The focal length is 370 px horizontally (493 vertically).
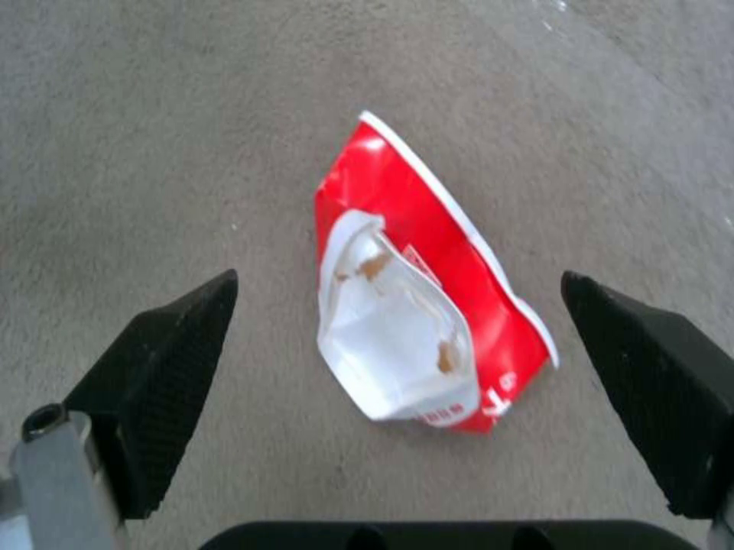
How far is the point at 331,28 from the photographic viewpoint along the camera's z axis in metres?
0.261

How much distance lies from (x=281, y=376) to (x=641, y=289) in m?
0.236

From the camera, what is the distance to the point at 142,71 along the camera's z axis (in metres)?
0.254

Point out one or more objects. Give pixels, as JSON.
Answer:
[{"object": "red-and-white wrapper", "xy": [417, 293]}]

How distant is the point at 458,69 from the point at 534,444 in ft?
0.629

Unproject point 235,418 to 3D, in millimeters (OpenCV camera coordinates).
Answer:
(-81, 65, 227)

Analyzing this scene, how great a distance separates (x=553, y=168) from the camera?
0.825 feet

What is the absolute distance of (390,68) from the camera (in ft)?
0.846

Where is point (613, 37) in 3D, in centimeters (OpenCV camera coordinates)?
(17.4, -12.7, 26.4)

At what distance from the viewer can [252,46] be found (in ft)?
0.847

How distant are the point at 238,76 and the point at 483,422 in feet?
0.770

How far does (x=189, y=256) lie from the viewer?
9.43 inches

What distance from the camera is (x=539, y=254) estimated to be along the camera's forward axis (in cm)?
24.4

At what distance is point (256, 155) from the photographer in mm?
249

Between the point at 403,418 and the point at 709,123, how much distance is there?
261mm
